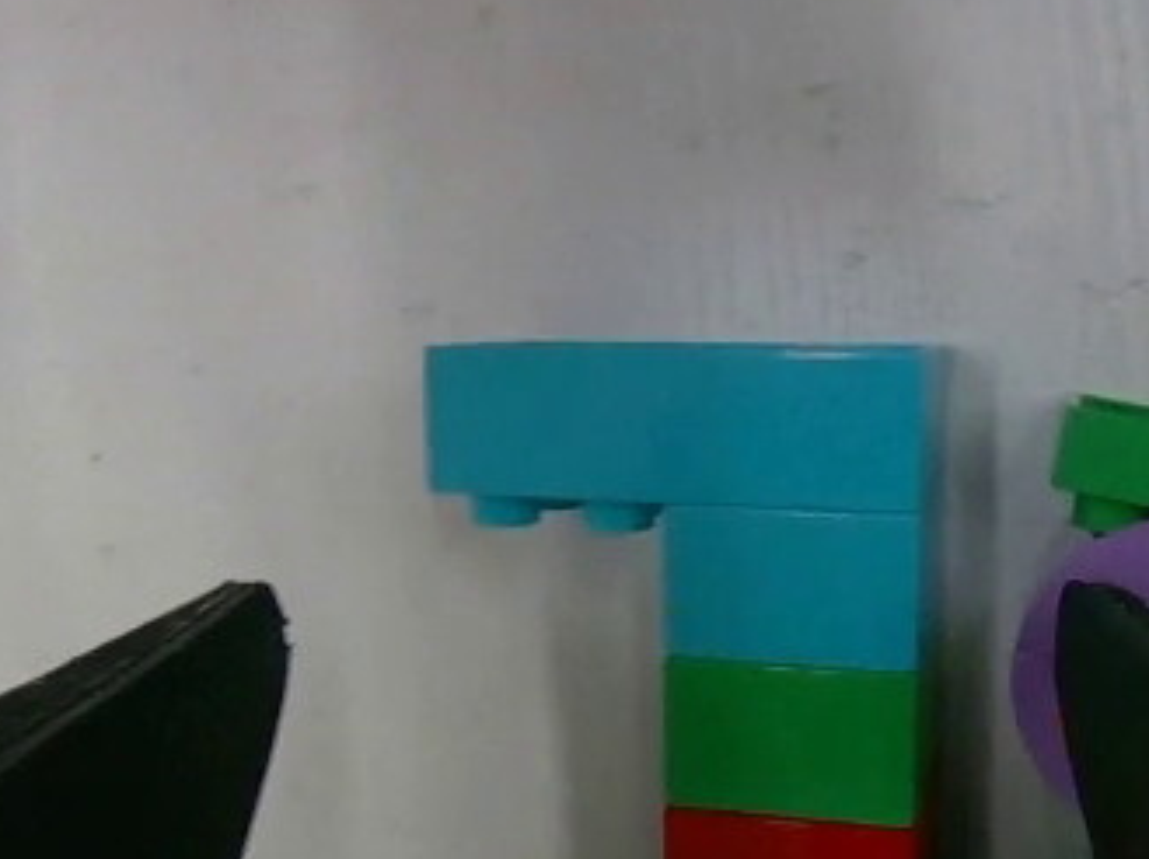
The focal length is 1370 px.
the green brick seen at (759, 742) width estimate (inches): 0.7
longest extent of the green brick seen at (759, 742) (inches): 1.3
distance from camera to the green brick seen at (759, 742) (inches): 6.6
